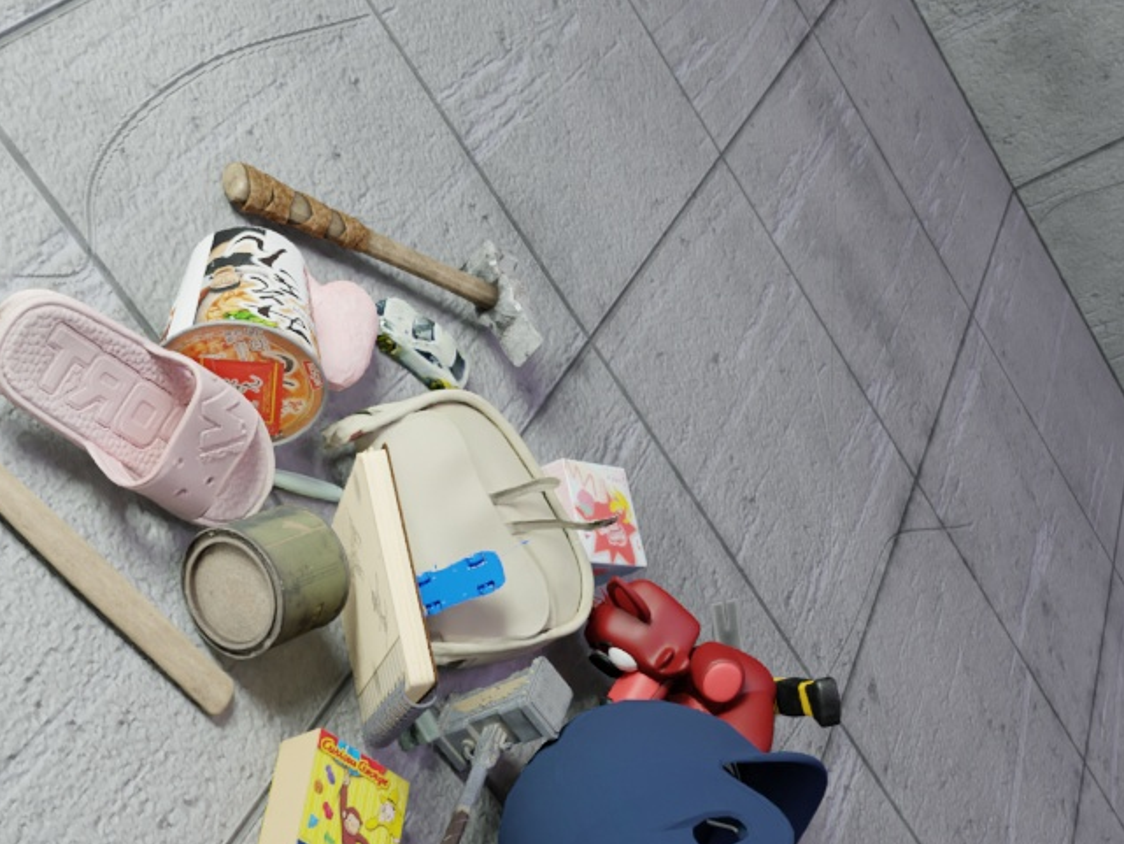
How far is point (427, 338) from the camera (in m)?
1.34
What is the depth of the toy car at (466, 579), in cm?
120.9
